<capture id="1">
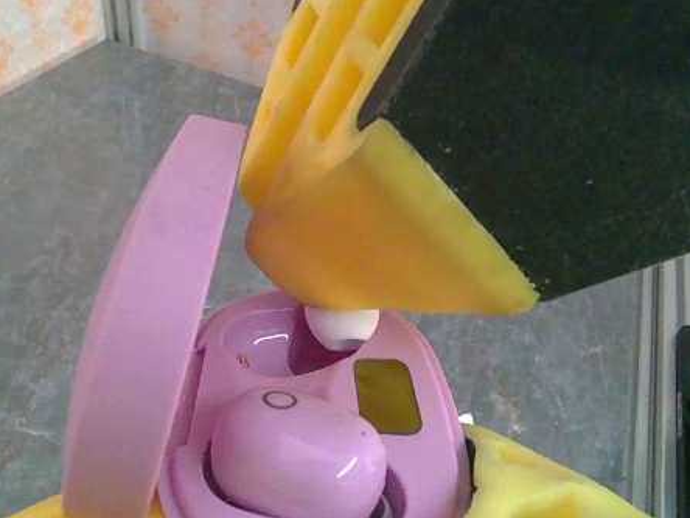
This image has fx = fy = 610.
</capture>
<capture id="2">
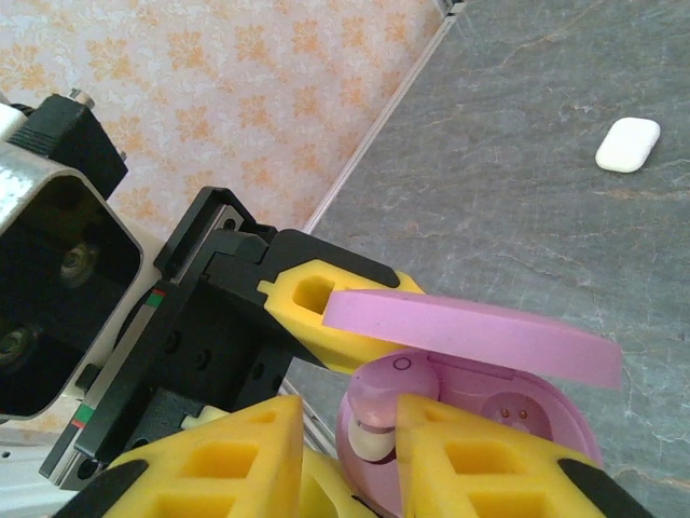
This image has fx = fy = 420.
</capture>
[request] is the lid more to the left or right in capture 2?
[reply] right
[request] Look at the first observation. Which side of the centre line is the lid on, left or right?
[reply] left
